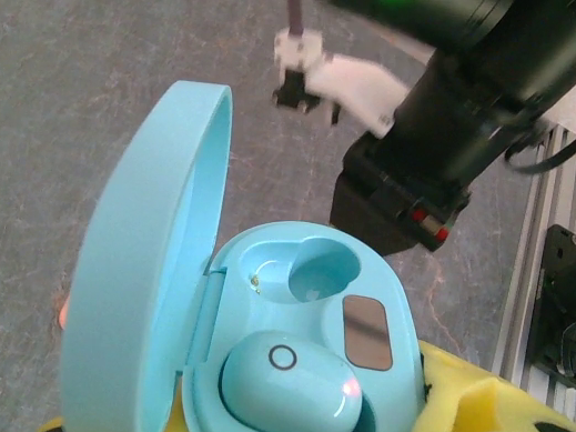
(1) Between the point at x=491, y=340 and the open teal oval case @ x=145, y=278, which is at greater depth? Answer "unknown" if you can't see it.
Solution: point at x=491, y=340
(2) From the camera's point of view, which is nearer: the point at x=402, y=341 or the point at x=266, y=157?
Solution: point at x=402, y=341
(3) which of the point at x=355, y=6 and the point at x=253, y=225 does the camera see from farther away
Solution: point at x=253, y=225
